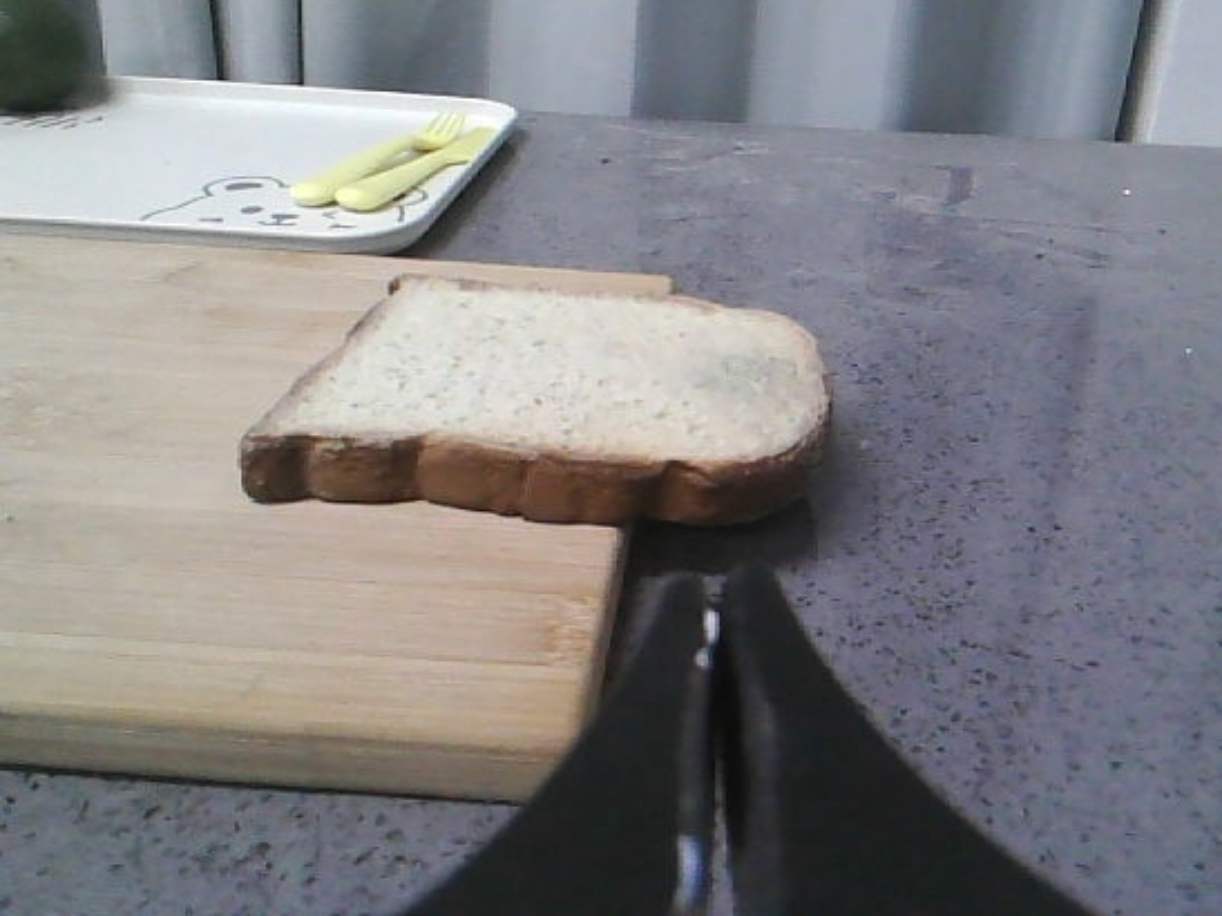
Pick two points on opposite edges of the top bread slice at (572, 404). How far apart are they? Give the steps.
Actual size ≈ 13.8 cm
Endpoints: (295, 384), (828, 424)
Size in pixels = √((828 - 295)² + (424 - 384)²) = 534 px
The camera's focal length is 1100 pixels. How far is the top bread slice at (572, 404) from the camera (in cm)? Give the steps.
Depth = focal length · actual size / size in pixels = 1100 · 13.8 / 534 = 28.4 cm
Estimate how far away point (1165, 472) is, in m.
0.332
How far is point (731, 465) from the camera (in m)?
0.264
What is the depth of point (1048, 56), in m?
0.724
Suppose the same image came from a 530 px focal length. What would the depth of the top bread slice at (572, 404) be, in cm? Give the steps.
Depth = focal length · actual size / size in pixels = 530 · 13.8 / 534 = 13.7 cm
